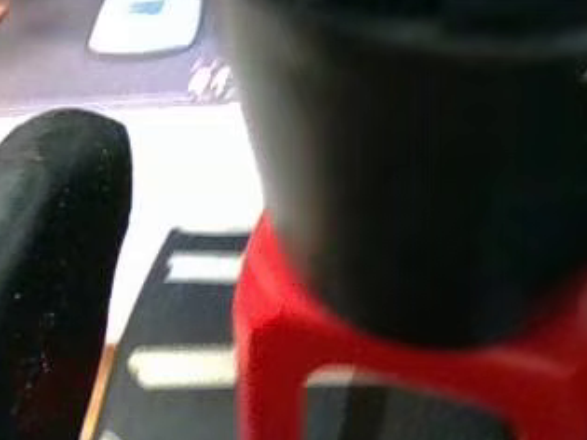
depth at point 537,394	487mm.
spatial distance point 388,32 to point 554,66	55mm.
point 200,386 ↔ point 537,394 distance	609mm.
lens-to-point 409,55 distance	239mm.
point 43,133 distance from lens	82mm.
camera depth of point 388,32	232mm.
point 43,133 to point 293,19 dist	177mm.
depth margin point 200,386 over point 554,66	783mm.
